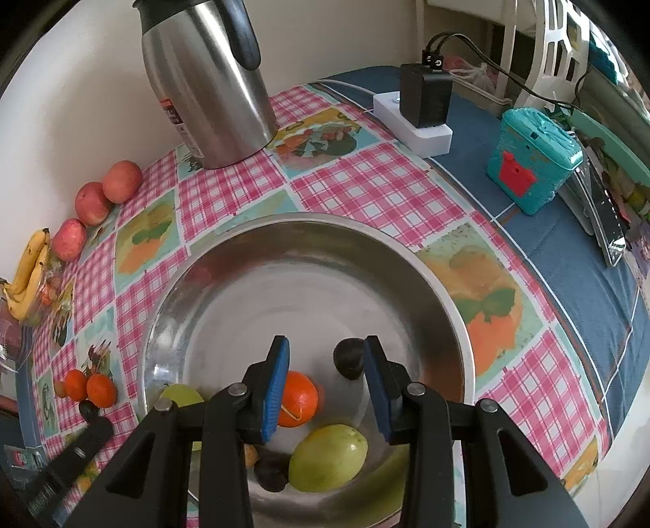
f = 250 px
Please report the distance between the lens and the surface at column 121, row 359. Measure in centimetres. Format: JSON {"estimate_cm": 18.7}
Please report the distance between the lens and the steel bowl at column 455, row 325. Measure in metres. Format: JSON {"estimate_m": 0.127}
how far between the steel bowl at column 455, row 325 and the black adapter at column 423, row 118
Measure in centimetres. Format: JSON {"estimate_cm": 20.0}
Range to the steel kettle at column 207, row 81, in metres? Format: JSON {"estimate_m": 0.173}
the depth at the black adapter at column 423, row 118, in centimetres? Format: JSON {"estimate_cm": 19.5}
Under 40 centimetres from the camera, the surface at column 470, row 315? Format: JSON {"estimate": true}
